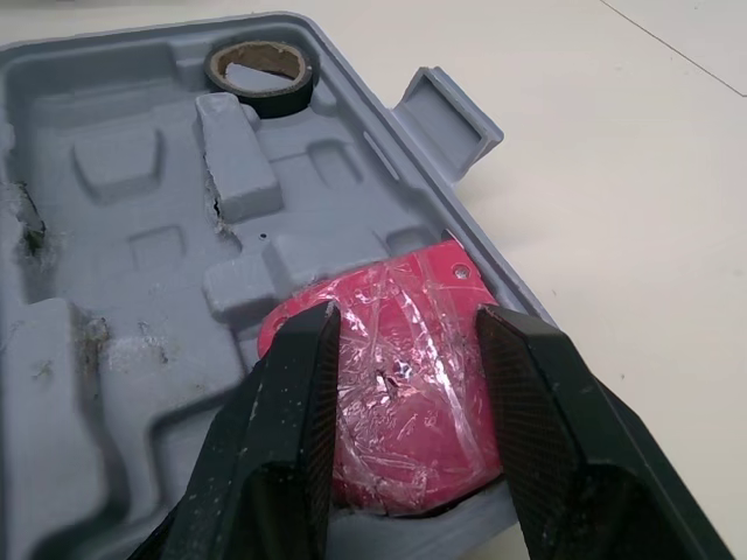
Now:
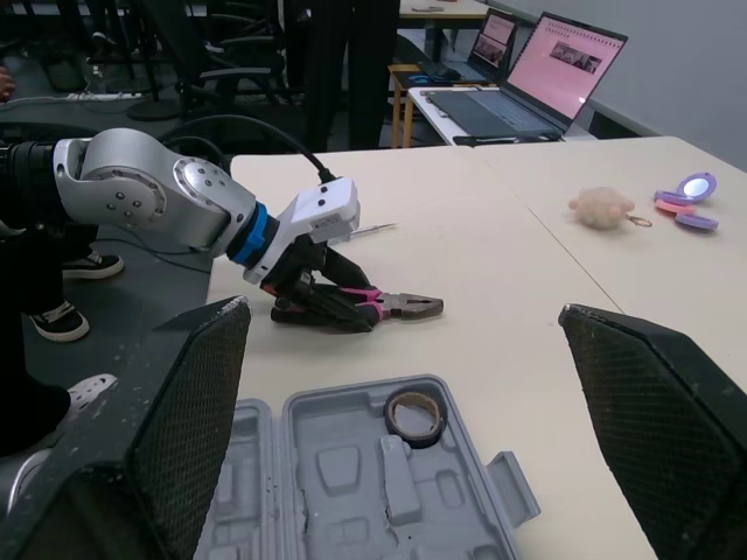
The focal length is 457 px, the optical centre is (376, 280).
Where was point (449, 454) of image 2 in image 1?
[330, 119]
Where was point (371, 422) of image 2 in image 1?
[184, 97]
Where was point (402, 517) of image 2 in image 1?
[242, 202]
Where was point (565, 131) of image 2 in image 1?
out of view
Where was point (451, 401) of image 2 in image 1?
[324, 43]
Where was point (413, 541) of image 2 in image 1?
[270, 237]
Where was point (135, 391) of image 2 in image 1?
on the gripper
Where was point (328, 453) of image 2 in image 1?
[96, 142]
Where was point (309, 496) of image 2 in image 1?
[55, 209]
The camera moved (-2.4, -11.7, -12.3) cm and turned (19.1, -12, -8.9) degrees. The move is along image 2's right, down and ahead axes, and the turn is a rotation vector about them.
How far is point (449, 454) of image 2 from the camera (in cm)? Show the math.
Match in image 1: (330, 119)
Lens distortion: small
Corrected for the turn = (330, 119) rotated by (-19.1, 12, 8.9) degrees = (439, 280)
Disparity in y = 280 - 454 = -174 px
Pixels from centre = 280 - 280 = 0 px
Depth = (focal length * move down - pixels from centre * move ahead) / disparity = (457 * (-11.7) - 0 * (-12.3)) / (-174) = (-5346.9 - 0) / (-174) = -5346.9 / (-174) = 30.7 cm
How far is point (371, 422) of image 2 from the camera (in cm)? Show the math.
Match in image 1: (184, 97)
Lens distortion: small
Corrected for the turn = (184, 97) rotated by (-19.1, 12, 8.9) degrees = (314, 247)
Disparity in y = 247 - 422 = -175 px
Pixels from centre = 247 - 280 = -33 px
Depth = (focal length * move down - pixels from centre * move ahead) / disparity = (457 * (-11.7) - (-33) * (-12.3)) / (-175) = (-5346.9 - 405.9) / (-175) = -5752.8 / (-175) = 32.9 cm
